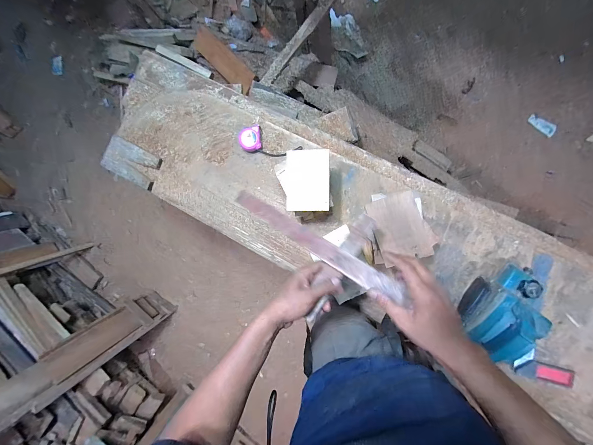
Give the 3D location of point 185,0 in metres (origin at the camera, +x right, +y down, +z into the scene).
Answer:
(-0.664, -1.323, 1.514)

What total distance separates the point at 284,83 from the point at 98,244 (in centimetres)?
146.6

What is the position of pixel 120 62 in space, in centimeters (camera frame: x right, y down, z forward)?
(-96.4, -87.5, 139.1)

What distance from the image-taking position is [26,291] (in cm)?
127.0

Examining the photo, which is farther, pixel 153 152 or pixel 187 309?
pixel 187 309

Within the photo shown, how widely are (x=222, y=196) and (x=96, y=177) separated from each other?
126.2cm

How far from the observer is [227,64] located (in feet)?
3.950

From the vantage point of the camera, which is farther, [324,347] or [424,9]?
[424,9]

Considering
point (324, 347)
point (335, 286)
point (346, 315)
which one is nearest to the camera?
point (335, 286)

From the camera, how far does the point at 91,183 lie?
5.162 ft

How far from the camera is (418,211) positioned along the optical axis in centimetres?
56.6

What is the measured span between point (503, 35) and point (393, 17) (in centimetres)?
61.5

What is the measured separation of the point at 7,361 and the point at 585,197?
289.2 centimetres

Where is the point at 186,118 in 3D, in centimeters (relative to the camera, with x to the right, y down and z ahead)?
(-36.1, -34.4, 83.8)

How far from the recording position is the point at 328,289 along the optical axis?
434 mm

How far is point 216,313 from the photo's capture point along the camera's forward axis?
147.2cm

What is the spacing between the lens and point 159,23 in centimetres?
132.2

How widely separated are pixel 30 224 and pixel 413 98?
2.505 m

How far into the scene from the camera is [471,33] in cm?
145.1

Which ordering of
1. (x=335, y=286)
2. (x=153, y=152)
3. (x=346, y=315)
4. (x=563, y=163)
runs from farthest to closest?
1. (x=563, y=163)
2. (x=153, y=152)
3. (x=346, y=315)
4. (x=335, y=286)

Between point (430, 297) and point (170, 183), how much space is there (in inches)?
32.30

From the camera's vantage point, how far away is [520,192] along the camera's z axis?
1.429 m

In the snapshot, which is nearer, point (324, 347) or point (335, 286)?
point (335, 286)
